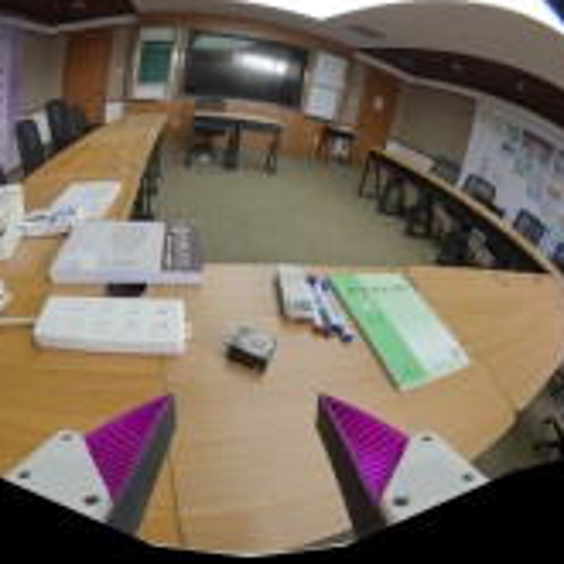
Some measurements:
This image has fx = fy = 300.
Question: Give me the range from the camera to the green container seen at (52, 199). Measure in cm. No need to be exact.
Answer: Not in view.

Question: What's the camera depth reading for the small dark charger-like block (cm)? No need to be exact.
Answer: 39

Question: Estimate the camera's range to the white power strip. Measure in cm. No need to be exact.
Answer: 35

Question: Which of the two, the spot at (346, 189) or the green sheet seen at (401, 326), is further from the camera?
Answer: spot at (346, 189)

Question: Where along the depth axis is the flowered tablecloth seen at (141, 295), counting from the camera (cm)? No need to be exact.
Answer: Not in view.

